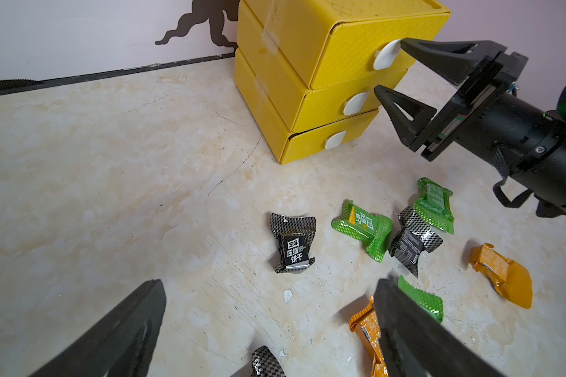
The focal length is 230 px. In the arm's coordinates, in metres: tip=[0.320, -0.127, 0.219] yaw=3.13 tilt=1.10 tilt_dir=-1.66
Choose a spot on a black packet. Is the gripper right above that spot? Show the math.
Black packet: pixel (294, 230)
Going straight down, the gripper lands at: (236, 321)
Gap right in the image: about 0.075 m
Gap up in the image: about 0.102 m
Image right, in the arm's axes = (cos(yaw), sin(yaw)) = (cos(3.13), sin(3.13)) = (-1.000, 0.012)
Image up, in the arm's axes = (-sin(yaw), cos(yaw)) = (-0.012, -1.000)
Move = gap right * image right + gap up * image up = 0.075 * (-1.000, 0.012) + 0.102 * (-0.012, -1.000) = (-0.076, -0.101) m
New position = tip + move = (0.320, -0.127) + (-0.076, -0.101) = (0.244, -0.228) m
Length of the move = sqrt((-0.076)^2 + (-0.101)^2) = 0.126 m
Lined up (within 0.02 m)? 0.126 >= 0.02, so no
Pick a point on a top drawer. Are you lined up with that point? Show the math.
Top drawer: pixel (330, 14)
Going straight down, the gripper lands at: (236, 321)
Gap right in the image: about 0.059 m
Gap up in the image: about 0.210 m
Image right, in the arm's axes = (cos(yaw), sin(yaw)) = (cos(3.13), sin(3.13)) = (-1.000, 0.012)
Image up, in the arm's axes = (-sin(yaw), cos(yaw)) = (-0.012, -1.000)
Move = gap right * image right + gap up * image up = 0.059 * (-1.000, 0.012) + 0.210 * (-0.012, -1.000) = (-0.062, -0.209) m
New position = tip + move = (0.320, -0.127) + (-0.062, -0.209) = (0.258, -0.336) m
Length of the move = sqrt((-0.062)^2 + (-0.209)^2) = 0.218 m
Lined up (within 0.02 m)? 0.218 >= 0.02, so no
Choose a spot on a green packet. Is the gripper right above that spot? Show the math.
Green packet: pixel (362, 226)
Going straight down, the gripper lands at: (236, 321)
Gap right in the image: about 0.175 m
Gap up in the image: about 0.110 m
Image right, in the arm's axes = (cos(yaw), sin(yaw)) = (cos(3.13), sin(3.13)) = (-1.000, 0.012)
Image up, in the arm's axes = (-sin(yaw), cos(yaw)) = (-0.012, -1.000)
Move = gap right * image right + gap up * image up = 0.175 * (-1.000, 0.012) + 0.110 * (-0.012, -1.000) = (-0.176, -0.108) m
New position = tip + move = (0.320, -0.127) + (-0.176, -0.108) = (0.144, -0.235) m
Length of the move = sqrt((-0.176)^2 + (-0.108)^2) = 0.206 m
Lined up (within 0.02 m)? 0.206 >= 0.02, so no
